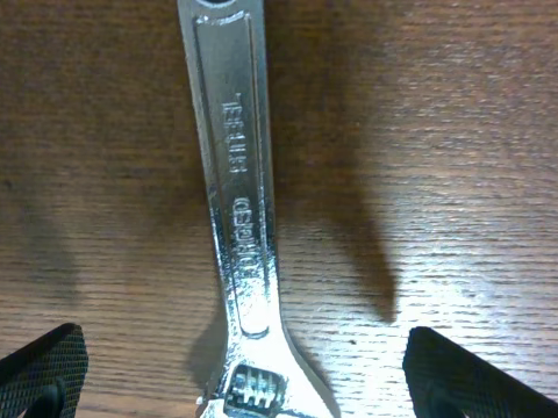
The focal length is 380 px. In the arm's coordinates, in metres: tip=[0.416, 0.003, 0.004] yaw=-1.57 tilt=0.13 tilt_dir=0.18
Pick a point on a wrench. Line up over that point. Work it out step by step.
Wrench: pixel (264, 384)
Going straight down, the gripper lands at: (244, 330)
Gap right in the image: about 0.006 m
Gap up in the image: about -0.016 m
Image right, in the arm's axes = (cos(yaw), sin(yaw)) = (cos(-1.57), sin(-1.57)) = (0.001, -1.000)
Image up, in the arm's axes = (-sin(yaw), cos(yaw)) = (1.000, 0.001)
Move = gap right * image right + gap up * image up = 0.006 * (0.001, -1.000) + (-0.016) * (1.000, 0.001) = (-0.016, -0.006) m
Goal = tip + move = (0.416, 0.003) + (-0.016, -0.006) = (0.400, -0.003) m
Distance to move = sqrt((-0.016)^2 + (-0.006)^2) = 0.017 m
Lined up already (within 0.02 m)? 0.017 < 0.02, so yes
